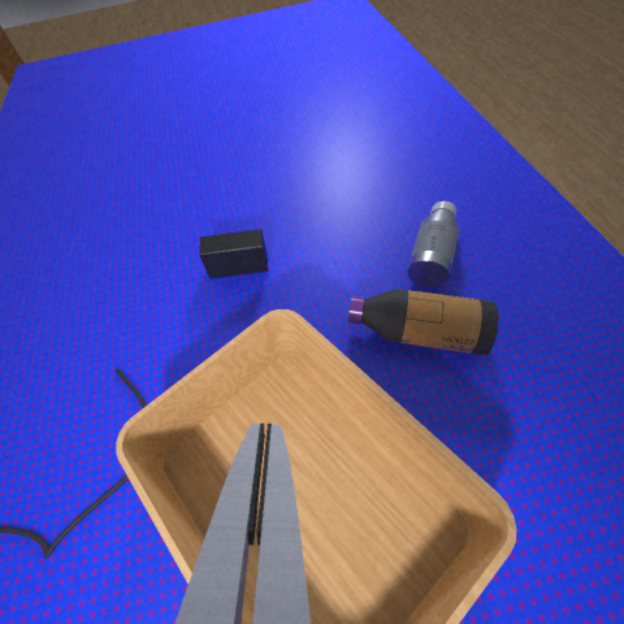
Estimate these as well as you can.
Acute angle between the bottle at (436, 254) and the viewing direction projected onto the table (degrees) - 24 degrees
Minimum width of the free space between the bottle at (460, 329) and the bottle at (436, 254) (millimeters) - 33 mm
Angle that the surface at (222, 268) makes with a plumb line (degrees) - 0 degrees
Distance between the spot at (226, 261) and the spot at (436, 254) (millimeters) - 243 mm
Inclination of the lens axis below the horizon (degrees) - 57 degrees
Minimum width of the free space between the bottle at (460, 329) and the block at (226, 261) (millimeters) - 120 mm
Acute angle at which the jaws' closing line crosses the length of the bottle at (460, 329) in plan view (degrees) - 11 degrees
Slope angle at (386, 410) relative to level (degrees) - 89 degrees
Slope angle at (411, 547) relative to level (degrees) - 0 degrees
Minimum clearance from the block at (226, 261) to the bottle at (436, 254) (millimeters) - 169 mm
